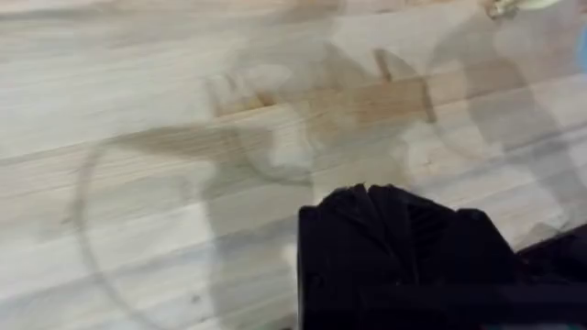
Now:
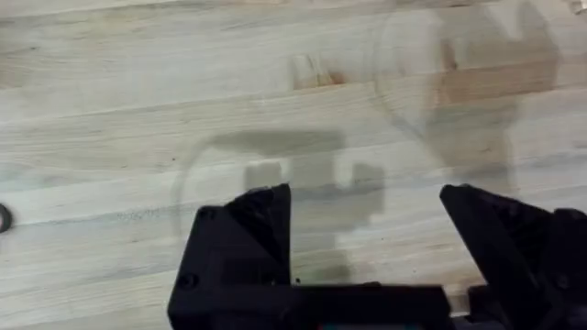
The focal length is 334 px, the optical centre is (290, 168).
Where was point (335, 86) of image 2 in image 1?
[262, 109]
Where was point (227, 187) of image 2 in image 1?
[144, 246]
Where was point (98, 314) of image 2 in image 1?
out of view
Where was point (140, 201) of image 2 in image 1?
[21, 285]
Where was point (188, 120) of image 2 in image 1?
[79, 168]
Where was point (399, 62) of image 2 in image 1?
[332, 77]
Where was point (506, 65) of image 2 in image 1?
[437, 73]
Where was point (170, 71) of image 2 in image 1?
[44, 106]
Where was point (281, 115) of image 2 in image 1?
[203, 148]
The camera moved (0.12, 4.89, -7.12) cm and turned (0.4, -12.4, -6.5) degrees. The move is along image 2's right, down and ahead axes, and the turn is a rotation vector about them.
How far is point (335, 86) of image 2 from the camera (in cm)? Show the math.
Same point in image 1: (262, 109)
Lens distortion: small
Without the rotation = (262, 109) rotated by (-0.4, 12.4, 6.5) degrees = (341, 112)
Disparity in y = 112 - 86 = 26 px
Pixels from centre = 112 - 168 = -56 px
Depth = (focal length * move down - pixels from centre * move ahead) / disparity = (334 * 4.89 - (-56) * (-7.12)) / 26 = (1633.26 - 398.72) / 26 = 1234.54 / 26 = 47.5 cm
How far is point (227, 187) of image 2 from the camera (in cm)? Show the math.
Same point in image 1: (144, 246)
Lens distortion: small
Without the rotation = (144, 246) rotated by (-0.4, 12.4, 6.5) degrees = (216, 231)
Disparity in y = 231 - 187 = 44 px
Pixels from centre = 231 - 168 = 63 px
Depth = (focal length * move down - pixels from centre * move ahead) / disparity = (334 * 4.89 - 63 * (-7.12)) / 44 = (1633.26 - (-448.56)) / 44 = 2081.82 / 44 = 47.3 cm
